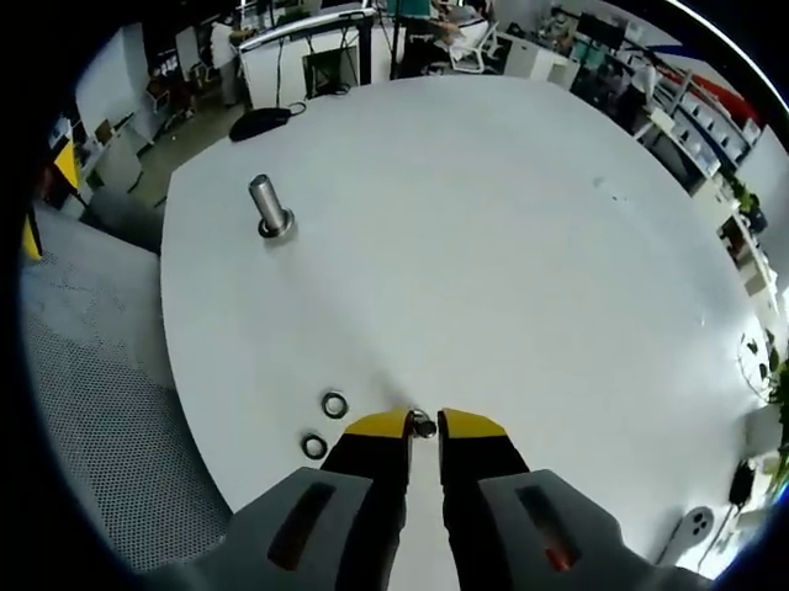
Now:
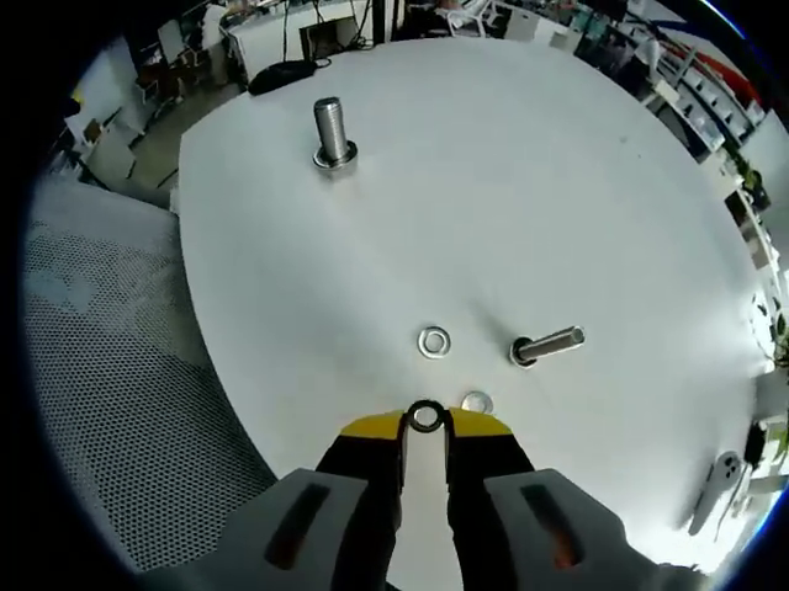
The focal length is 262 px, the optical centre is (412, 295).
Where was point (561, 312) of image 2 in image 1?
[468, 383]
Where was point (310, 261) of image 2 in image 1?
[248, 320]
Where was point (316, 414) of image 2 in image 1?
[244, 443]
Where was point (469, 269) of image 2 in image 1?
[375, 338]
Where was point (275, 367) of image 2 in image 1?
[218, 402]
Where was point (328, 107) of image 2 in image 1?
[260, 185]
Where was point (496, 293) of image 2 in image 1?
[397, 363]
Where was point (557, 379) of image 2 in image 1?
hidden
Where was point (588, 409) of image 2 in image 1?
hidden
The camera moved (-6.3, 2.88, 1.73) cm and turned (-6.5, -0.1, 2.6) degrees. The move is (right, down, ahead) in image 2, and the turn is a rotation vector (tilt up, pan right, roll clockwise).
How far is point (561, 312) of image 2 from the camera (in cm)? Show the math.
Same point in image 1: (468, 383)
Lens distortion: too large to triangulate
Estimated depth ≈ 16.4 cm
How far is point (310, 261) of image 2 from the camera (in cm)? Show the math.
Same point in image 1: (248, 320)
Lens distortion: too large to triangulate
Estimated depth ≈ 16.6 cm
